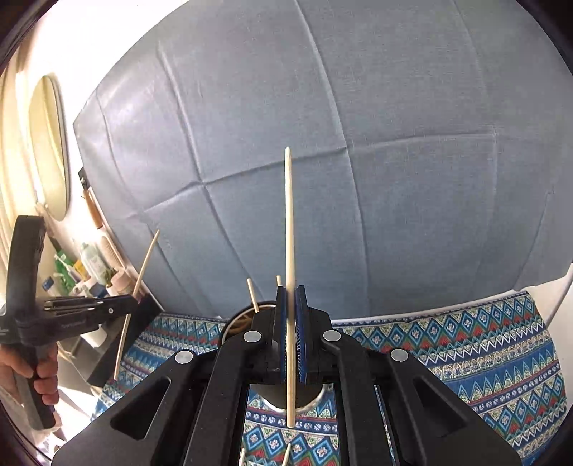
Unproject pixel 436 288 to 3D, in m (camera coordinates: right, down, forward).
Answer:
(0.258, 0.085, 0.309)

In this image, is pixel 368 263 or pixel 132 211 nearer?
pixel 368 263

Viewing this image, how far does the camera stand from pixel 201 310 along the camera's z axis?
50.2cm

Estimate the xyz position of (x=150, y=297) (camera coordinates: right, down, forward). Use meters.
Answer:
(-0.413, 0.178, 0.563)

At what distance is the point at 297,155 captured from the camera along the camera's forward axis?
26.0 centimetres

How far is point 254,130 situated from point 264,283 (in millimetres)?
253

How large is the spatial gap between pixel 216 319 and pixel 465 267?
0.543 meters

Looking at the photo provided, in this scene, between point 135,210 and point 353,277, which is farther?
point 135,210

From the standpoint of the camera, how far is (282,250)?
33.9cm

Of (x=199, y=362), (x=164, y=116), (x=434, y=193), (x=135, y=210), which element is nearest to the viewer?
(x=199, y=362)

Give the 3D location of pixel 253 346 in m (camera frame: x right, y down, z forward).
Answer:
(-0.012, 0.038, 0.072)

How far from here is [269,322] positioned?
91mm

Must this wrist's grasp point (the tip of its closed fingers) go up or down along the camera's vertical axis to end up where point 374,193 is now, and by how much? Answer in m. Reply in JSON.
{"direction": "up", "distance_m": 0.094}

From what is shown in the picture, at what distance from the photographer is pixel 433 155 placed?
21.3 centimetres

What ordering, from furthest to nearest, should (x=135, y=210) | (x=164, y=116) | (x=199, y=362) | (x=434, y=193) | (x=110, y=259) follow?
1. (x=110, y=259)
2. (x=135, y=210)
3. (x=164, y=116)
4. (x=434, y=193)
5. (x=199, y=362)

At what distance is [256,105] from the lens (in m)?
0.239

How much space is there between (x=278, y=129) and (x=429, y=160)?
0.193 metres

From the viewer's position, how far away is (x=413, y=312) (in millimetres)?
354

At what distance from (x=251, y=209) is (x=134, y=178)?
0.258m

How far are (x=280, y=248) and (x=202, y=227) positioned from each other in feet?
0.456

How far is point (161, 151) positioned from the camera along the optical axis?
11.87 inches

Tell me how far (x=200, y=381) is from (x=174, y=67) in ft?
1.229

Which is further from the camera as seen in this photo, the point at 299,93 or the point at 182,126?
the point at 182,126

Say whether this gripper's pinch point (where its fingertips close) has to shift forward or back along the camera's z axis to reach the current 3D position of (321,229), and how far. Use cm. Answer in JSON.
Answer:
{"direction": "forward", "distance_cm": 17.5}

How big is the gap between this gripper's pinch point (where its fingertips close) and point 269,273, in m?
0.245

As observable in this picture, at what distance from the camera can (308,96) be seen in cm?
22.0

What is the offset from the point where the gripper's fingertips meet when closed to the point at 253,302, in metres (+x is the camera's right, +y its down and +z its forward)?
(-0.045, 0.048, 0.157)
